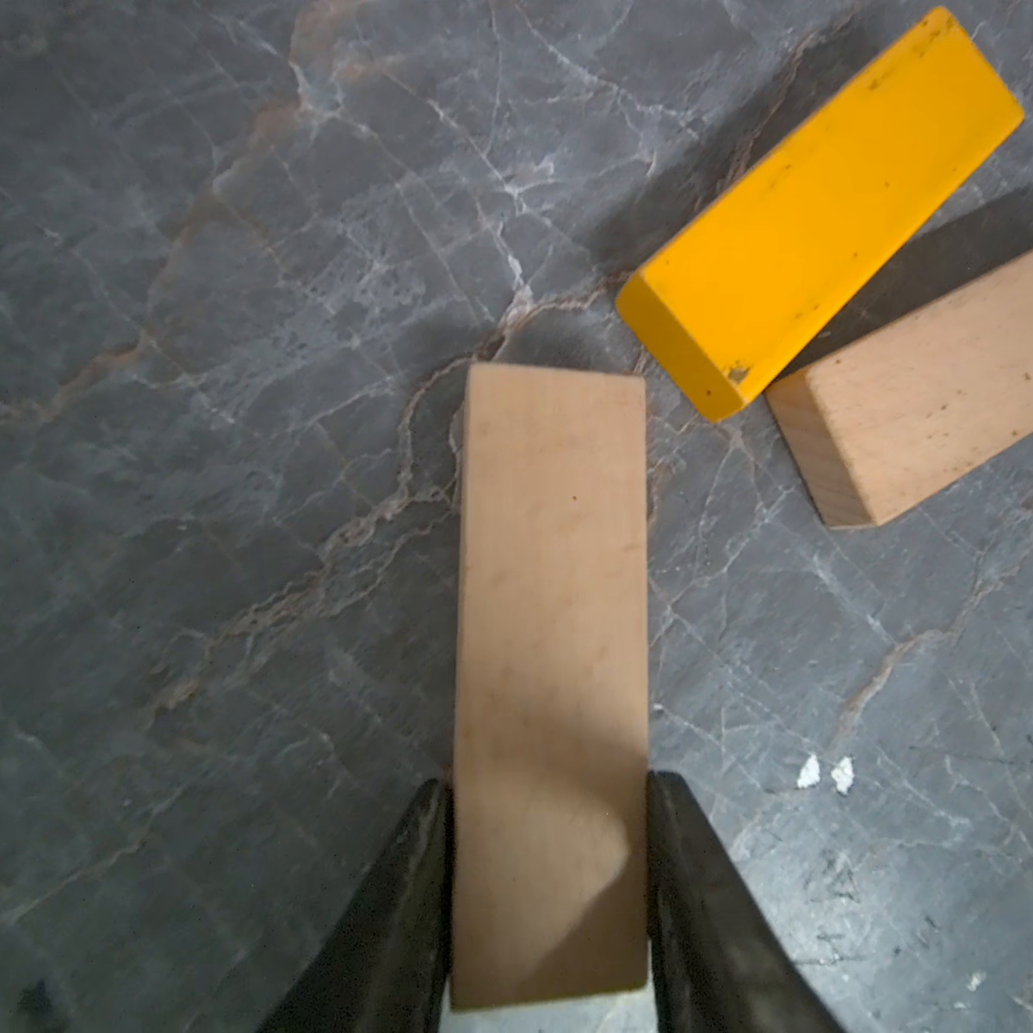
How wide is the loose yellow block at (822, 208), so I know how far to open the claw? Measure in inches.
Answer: 1.1 in or so.
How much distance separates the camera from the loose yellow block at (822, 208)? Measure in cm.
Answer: 10.3 cm, roughly.
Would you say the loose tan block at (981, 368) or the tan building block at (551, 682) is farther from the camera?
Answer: the loose tan block
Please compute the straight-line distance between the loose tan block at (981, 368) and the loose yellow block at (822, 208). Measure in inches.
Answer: 1.6 in or so.
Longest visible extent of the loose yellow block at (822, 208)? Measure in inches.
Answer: Around 3.5 in, longest side.
